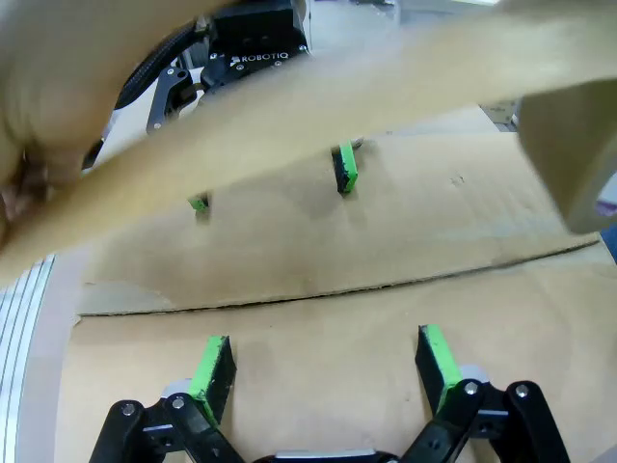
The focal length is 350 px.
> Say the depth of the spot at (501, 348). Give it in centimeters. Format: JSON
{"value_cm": 15}
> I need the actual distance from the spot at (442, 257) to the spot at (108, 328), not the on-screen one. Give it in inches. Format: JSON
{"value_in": 7}
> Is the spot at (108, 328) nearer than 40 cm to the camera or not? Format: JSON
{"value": true}
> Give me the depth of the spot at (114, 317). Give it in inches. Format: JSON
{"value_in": 7}
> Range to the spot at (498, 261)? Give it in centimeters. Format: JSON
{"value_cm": 18}
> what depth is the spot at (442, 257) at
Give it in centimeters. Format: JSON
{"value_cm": 19}
